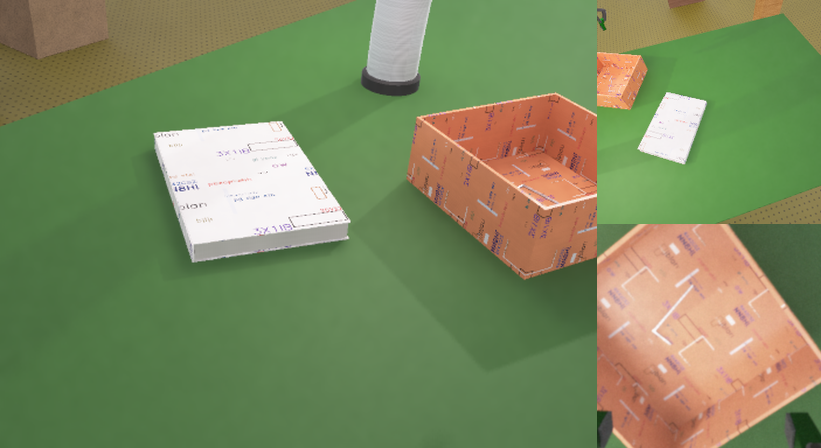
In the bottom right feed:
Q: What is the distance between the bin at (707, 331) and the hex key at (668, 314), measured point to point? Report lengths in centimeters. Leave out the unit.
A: 4.9
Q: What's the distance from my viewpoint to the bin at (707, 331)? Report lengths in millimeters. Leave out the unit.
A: 390
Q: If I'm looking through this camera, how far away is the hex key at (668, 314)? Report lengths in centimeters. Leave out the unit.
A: 38.2
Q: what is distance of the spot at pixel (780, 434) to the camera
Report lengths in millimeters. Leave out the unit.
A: 436
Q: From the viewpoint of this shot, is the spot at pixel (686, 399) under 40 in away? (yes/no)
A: Yes.
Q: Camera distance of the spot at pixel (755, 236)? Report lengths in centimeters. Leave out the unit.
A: 35.3
